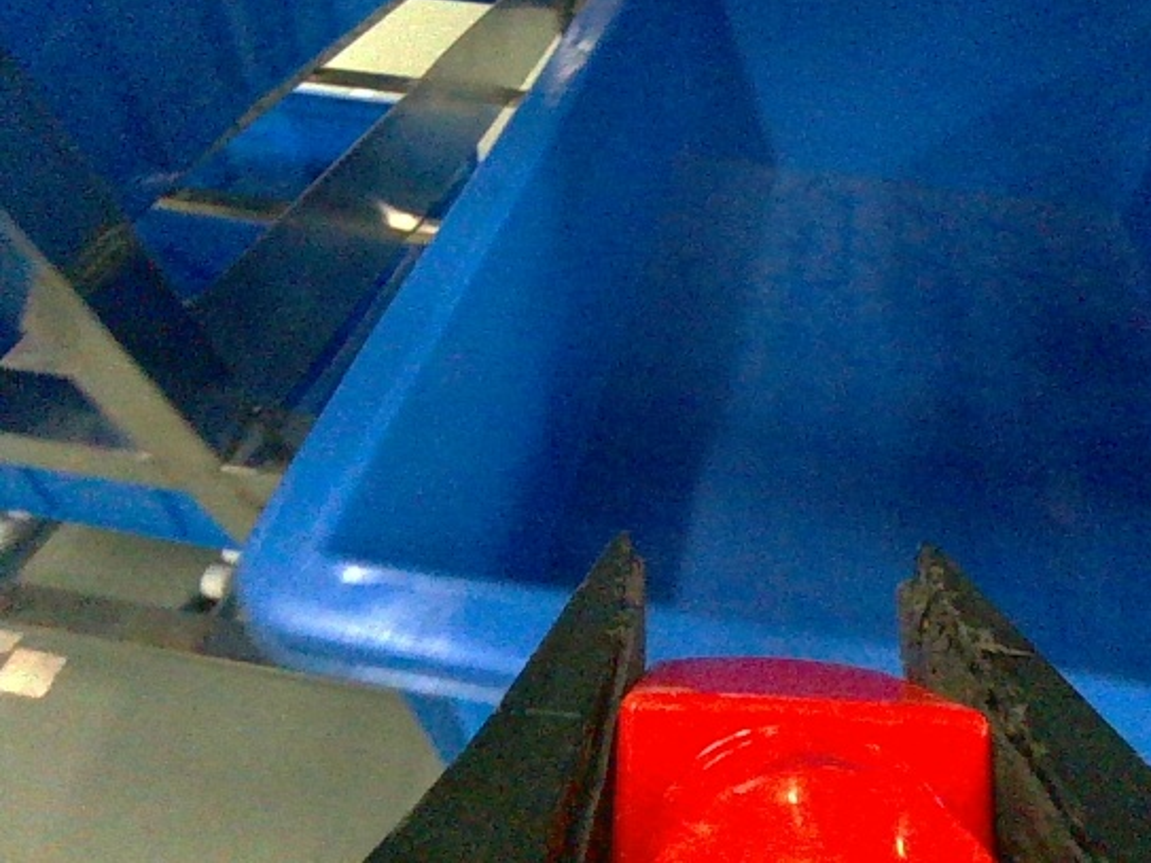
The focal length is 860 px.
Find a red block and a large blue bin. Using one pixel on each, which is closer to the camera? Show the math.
Red block: at (751, 758), depth ≈ 7.0 cm
Large blue bin: at (948, 242), depth ≈ 56.1 cm
Comparison: 7.0 < 56.1
Closer: red block
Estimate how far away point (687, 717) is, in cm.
7.3
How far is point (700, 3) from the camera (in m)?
0.524
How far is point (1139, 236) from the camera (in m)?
0.562
